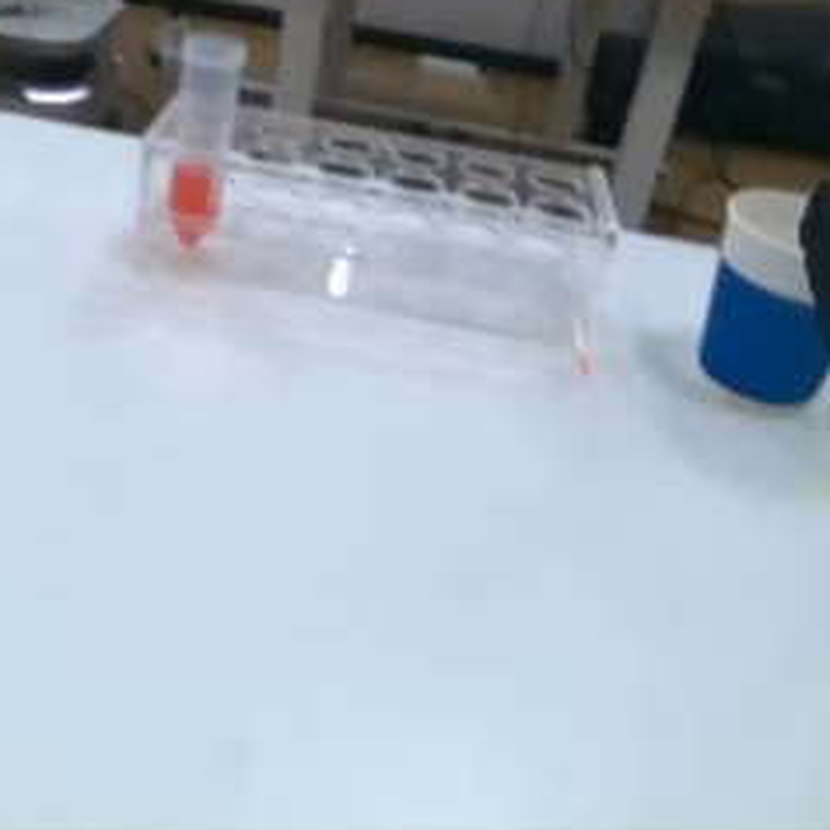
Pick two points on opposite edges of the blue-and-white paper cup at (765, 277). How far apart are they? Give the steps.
True size ≈ 10.3 cm
Endpoints: (765, 194), (765, 400)
Apparent size = 400 − 194 = 206 px
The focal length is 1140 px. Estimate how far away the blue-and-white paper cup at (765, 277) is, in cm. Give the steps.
Depth = focal length × true size ÷ apparent size = 1140 × 10.3 ÷ 206 = 57.0 cm
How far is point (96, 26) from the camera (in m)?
2.404
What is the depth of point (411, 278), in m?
0.627
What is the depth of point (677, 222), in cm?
264.7
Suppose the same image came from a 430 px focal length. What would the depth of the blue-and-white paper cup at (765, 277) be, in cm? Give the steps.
Depth = focal length × true size ÷ apparent size = 430 × 10.3 ÷ 206 = 21.5 cm
